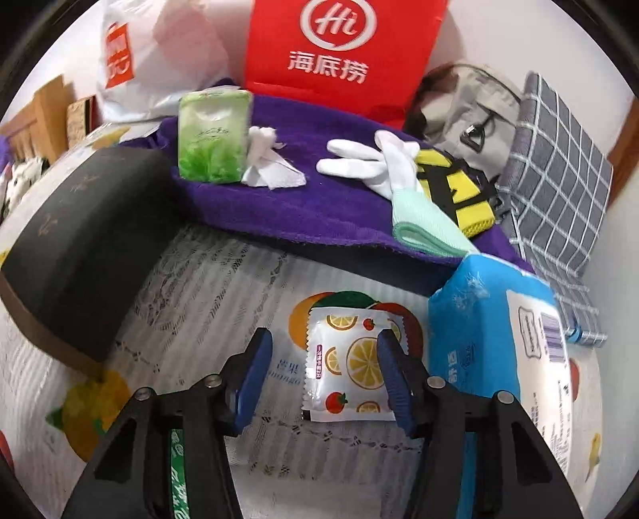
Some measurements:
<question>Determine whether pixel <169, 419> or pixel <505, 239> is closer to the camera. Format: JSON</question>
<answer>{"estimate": "pixel <169, 419>"}</answer>
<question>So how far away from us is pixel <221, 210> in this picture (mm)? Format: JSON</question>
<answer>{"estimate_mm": 133}</answer>
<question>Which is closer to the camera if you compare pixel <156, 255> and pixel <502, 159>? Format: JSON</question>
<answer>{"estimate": "pixel <156, 255>"}</answer>
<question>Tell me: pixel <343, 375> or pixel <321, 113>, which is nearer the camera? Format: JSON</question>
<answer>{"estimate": "pixel <343, 375>"}</answer>
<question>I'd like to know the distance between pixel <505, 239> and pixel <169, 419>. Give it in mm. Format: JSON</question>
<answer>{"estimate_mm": 263}</answer>
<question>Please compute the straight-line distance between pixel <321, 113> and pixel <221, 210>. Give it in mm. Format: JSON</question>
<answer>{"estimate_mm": 207}</answer>
